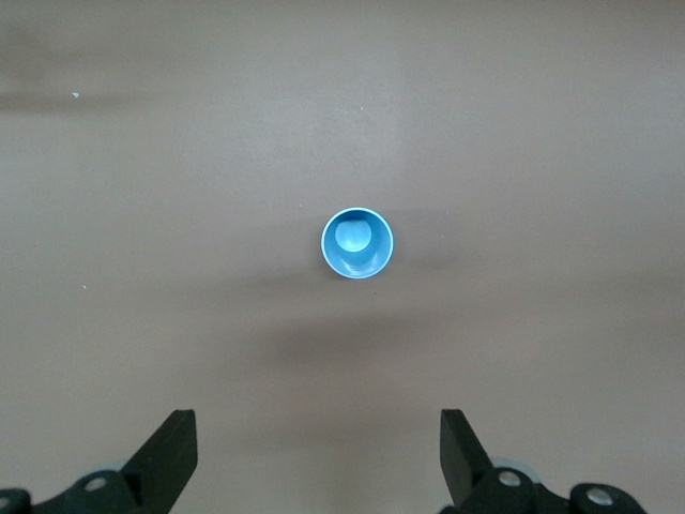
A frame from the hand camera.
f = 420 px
Query: Estimate depth: the spot at [387, 417].
Result: 610 millimeters
Query: the spot at [121, 433] further than 800 millimeters from cam
Reply YES or NO.
Result: NO
Query: Along the viewing direction, how far away is the spot at [470, 263]?
Result: 573 millimeters
Query: Distance of the spot at [120, 200] from the lens?
Result: 540 millimeters
